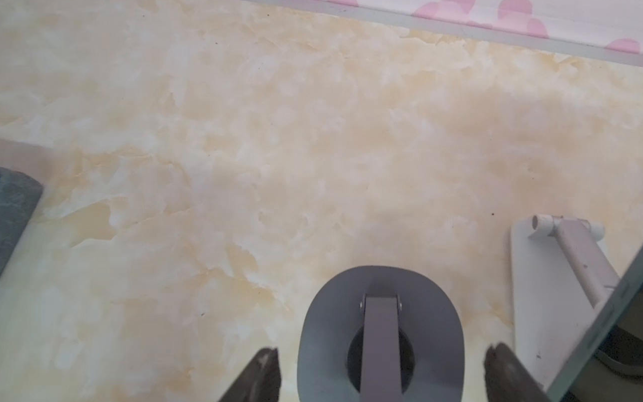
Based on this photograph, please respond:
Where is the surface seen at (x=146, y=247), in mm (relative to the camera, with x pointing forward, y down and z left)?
(263, 29, 119)

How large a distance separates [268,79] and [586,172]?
0.895 ft

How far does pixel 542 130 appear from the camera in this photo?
0.819 ft

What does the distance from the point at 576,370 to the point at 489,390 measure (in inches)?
3.97

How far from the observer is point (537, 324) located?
200mm

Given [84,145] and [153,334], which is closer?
[153,334]

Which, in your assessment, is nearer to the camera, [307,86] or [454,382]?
[454,382]

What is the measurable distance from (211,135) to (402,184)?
0.517ft

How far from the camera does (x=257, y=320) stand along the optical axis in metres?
0.236

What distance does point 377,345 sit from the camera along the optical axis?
0.141 meters

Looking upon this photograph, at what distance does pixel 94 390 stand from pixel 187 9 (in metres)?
0.294

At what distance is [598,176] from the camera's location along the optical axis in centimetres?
23.1

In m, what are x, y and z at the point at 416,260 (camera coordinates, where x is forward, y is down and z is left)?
(0.232, 0.039, -0.068)

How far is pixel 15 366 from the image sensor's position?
0.818 ft

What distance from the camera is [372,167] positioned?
25.9 centimetres

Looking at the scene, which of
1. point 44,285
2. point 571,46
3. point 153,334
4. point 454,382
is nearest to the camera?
point 454,382

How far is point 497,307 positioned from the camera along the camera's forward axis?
0.215m

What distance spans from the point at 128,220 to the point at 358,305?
18.8 cm

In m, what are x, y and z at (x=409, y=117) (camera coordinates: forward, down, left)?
(0.269, -0.065, -0.075)

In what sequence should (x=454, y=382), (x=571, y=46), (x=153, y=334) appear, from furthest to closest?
(x=571, y=46) > (x=153, y=334) > (x=454, y=382)

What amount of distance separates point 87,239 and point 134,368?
0.304ft

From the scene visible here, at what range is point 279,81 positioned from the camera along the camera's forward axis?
297 mm

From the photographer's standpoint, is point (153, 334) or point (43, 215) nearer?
point (153, 334)
